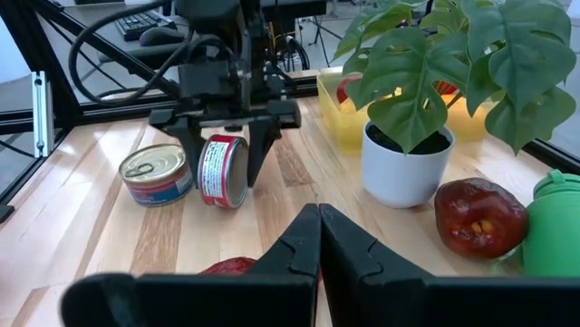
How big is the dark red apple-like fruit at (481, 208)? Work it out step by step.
Physical size ≈ 7.2 cm
Endpoints: (481, 178), (481, 258)
Size in pixels = 258 − 178 = 80 px
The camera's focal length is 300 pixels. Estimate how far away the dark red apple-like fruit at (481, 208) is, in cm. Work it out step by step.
Distance = focal length × physical size ÷ size in pixels = 300 × 7.2 ÷ 80 = 27.0 cm
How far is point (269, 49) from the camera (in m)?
0.575
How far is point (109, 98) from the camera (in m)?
0.637
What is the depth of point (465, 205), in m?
0.261
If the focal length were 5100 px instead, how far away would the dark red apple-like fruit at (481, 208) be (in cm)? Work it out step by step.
Distance = focal length × physical size ÷ size in pixels = 5100 × 7.2 ÷ 80 = 459.0 cm
